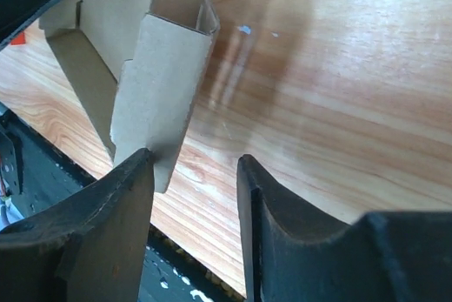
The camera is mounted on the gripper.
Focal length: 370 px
Q: After a 0.058 metres push forward along its pointing axis, is the end effector still shy of the cardboard at (x=116, y=19)?
A: No
B: Yes
A: B
